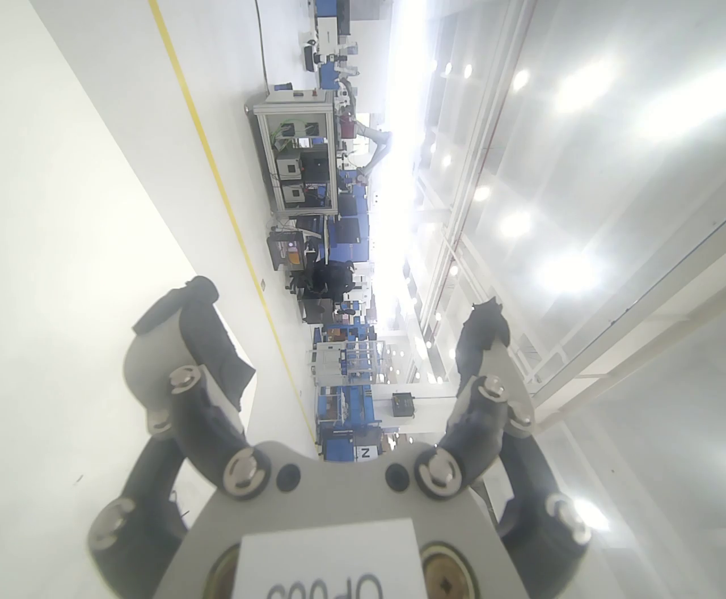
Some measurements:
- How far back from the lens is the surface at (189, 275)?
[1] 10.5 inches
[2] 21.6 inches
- [2] 21.6 inches
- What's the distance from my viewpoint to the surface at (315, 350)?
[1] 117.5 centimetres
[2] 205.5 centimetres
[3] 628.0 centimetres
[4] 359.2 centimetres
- [3] 628.0 centimetres
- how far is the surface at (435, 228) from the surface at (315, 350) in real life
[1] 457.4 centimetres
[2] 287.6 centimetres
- [1] 457.4 centimetres
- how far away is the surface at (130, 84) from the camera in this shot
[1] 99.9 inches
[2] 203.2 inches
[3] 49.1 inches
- [3] 49.1 inches
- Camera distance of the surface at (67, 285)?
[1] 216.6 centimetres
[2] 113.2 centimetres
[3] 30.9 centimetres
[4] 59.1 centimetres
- [3] 30.9 centimetres
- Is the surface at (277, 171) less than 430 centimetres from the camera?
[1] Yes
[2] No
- [1] Yes
